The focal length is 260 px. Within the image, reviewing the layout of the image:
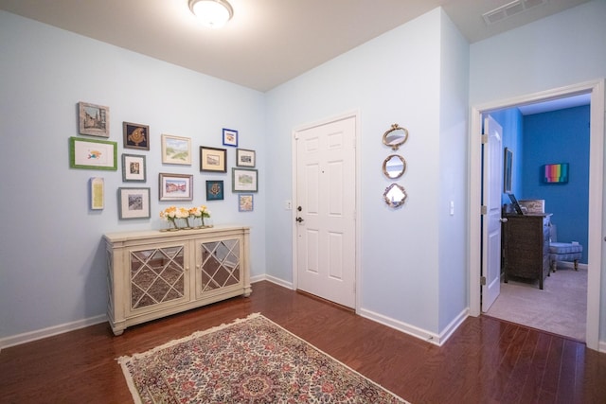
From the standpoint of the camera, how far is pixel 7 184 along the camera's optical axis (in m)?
2.25

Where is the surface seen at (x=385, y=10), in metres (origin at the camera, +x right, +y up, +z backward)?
(0.70, 1.62, -2.24)

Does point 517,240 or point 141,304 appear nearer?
point 141,304

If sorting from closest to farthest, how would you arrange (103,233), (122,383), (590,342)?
1. (122,383)
2. (590,342)
3. (103,233)

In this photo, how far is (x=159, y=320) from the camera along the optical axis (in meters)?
2.71

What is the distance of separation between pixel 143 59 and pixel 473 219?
3977 millimetres

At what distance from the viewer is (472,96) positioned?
2748mm

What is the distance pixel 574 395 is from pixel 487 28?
2.96 meters

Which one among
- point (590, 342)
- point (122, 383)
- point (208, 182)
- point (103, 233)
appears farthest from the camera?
point (208, 182)

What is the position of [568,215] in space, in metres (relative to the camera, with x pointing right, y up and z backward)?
(4.86, -0.24, -4.84)

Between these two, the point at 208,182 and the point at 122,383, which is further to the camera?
the point at 208,182

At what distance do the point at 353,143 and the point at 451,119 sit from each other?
0.93m

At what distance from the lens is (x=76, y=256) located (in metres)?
2.55

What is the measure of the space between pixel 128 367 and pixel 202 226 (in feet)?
4.85

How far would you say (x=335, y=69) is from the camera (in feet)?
9.84

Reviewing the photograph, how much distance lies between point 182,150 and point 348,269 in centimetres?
241

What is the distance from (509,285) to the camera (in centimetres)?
371

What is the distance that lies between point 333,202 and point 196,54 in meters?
2.25

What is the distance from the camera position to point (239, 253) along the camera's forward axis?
10.6ft

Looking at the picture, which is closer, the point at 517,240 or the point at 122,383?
the point at 122,383

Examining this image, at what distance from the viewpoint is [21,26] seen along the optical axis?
230 cm

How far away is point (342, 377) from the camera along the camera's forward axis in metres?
1.83

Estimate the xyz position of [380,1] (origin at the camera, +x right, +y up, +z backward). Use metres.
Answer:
(0.62, 1.62, -2.13)
